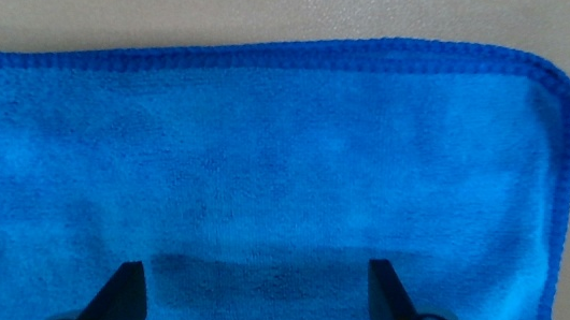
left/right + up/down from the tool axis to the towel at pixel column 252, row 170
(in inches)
Left by 0.0 inches, then up by 1.7 inches
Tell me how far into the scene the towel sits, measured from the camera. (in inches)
5.7 inches
